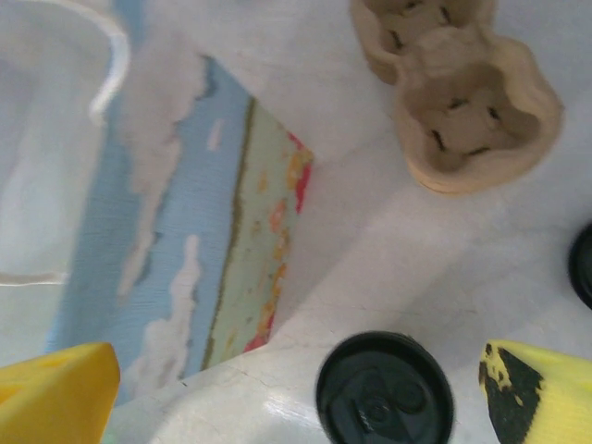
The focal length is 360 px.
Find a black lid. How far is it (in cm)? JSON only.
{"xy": [383, 390], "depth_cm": 22.4}
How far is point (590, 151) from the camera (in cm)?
30.2
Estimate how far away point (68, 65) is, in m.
0.247
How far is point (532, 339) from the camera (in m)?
0.299
